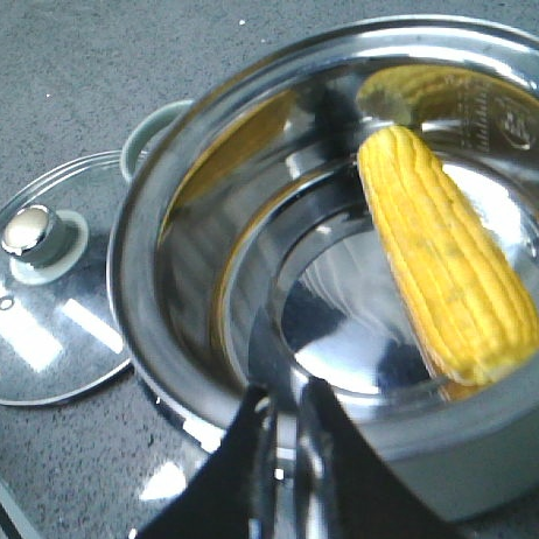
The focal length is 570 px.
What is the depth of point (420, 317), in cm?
24.9
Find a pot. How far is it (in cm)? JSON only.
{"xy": [250, 274], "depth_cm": 34.0}
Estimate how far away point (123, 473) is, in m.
0.36
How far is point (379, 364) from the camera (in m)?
0.31
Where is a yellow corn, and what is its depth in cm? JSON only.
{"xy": [473, 314], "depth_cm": 23.5}
